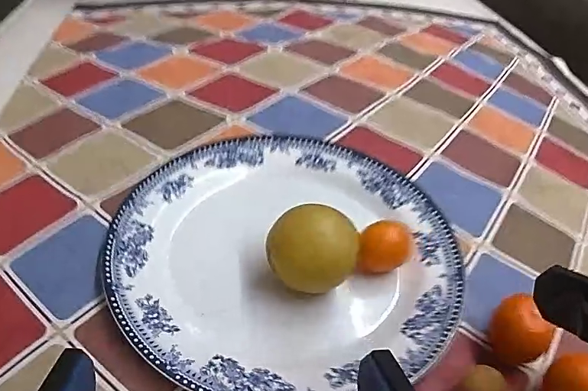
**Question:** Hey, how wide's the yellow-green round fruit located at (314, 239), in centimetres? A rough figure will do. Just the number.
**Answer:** 5

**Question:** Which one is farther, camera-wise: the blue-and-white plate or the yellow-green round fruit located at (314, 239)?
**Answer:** blue-and-white plate

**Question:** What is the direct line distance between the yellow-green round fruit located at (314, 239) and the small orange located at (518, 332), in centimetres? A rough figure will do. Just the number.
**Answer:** 12

